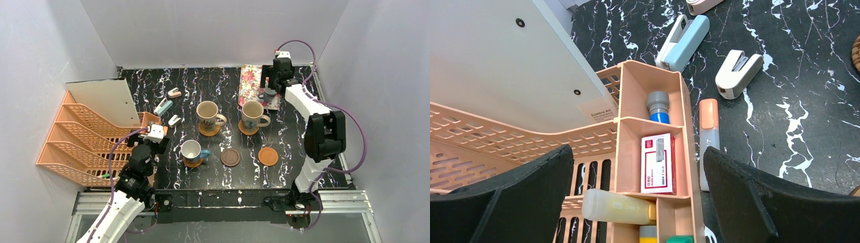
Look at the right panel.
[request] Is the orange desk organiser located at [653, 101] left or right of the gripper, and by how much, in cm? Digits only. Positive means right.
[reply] +2.0
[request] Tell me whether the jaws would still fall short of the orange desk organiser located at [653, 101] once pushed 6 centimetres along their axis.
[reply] Yep
